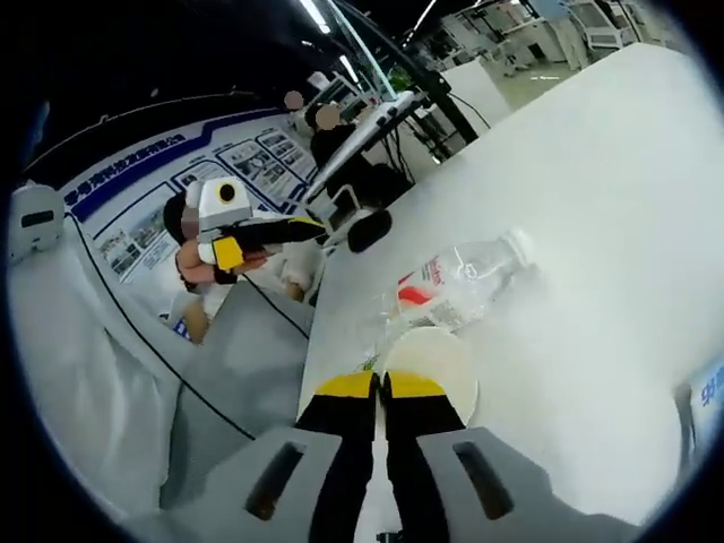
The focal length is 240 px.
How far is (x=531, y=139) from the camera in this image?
0.263 meters

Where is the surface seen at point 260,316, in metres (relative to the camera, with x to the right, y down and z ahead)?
(-0.199, 0.092, 0.374)

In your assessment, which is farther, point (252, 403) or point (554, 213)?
point (252, 403)

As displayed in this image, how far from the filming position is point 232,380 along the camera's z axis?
28.3 centimetres

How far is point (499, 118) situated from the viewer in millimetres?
1387

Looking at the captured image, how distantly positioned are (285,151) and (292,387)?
13.166 feet

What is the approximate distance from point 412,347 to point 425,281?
0.201 feet

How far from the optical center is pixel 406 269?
300 mm

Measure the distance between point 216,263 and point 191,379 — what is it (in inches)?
8.71

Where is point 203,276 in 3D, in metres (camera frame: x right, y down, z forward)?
(-0.253, 0.020, 0.283)

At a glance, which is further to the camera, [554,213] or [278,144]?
[278,144]

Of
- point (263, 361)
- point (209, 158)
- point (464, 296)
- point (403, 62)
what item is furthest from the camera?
point (209, 158)

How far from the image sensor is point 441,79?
386mm

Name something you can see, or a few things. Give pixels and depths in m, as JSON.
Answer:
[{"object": "cup", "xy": [439, 360], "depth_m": 0.125}, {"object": "bottle", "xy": [464, 277], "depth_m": 0.161}, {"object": "table", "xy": [577, 215], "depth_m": 0.156}]

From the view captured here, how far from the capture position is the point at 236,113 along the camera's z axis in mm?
2797

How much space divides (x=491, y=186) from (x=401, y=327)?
22.1cm

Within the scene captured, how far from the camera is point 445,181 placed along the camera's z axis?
370 mm

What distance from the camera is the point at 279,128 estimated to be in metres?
3.741
